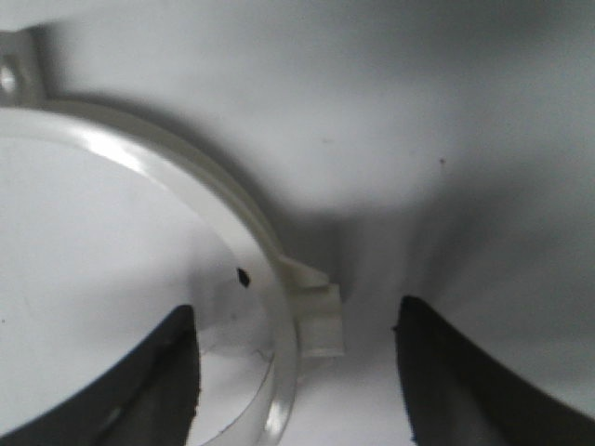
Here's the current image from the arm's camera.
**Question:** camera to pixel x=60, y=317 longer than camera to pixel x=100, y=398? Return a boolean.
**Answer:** true

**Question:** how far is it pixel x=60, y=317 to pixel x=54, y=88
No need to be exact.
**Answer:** around 0.07m

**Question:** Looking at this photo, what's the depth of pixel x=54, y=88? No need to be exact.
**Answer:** around 0.11m

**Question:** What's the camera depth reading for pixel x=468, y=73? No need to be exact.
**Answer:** around 0.12m

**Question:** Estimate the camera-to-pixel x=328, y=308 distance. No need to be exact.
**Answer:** around 0.12m

